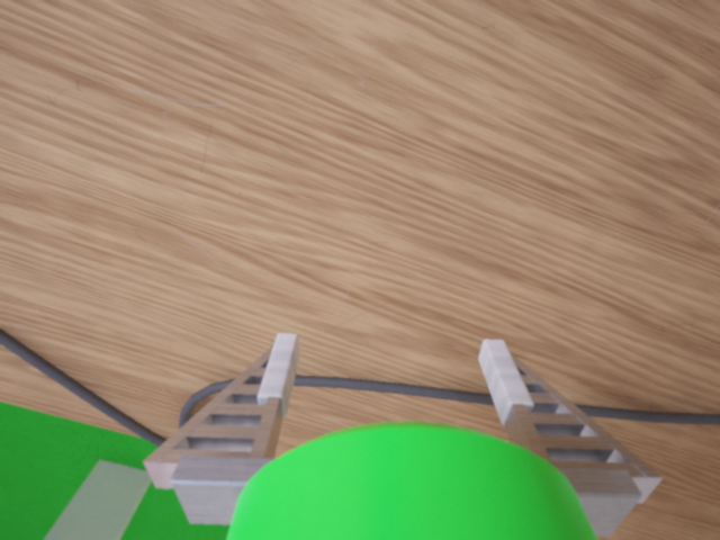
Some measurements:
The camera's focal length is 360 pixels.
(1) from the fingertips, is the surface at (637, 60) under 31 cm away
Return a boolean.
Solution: True
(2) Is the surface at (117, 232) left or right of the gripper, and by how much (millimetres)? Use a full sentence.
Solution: Relative to the jaws, the side-to-side position of the surface at (117, 232) is 133 mm left.
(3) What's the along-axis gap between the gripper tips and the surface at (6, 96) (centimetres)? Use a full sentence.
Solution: The forward distance from the fingertips along the gripper's axis to the surface at (6, 96) is 7.4 cm.
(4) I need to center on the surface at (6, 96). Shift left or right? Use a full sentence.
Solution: The side of the gripper that the surface at (6, 96) is on is the left.
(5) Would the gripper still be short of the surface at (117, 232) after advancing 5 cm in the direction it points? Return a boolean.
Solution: True
